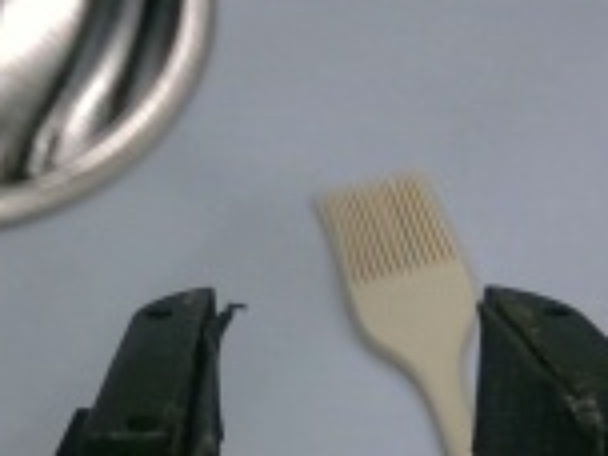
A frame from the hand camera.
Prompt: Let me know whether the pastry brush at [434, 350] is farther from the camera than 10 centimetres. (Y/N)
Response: Y

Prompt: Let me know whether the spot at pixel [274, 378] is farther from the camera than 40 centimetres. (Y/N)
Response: N

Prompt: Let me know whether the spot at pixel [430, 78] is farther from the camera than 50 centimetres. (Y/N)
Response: N

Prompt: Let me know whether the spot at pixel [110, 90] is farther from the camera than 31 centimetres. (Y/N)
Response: N

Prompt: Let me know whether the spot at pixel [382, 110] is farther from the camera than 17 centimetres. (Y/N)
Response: Y

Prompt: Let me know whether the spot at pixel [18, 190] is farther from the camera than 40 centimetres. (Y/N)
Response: N

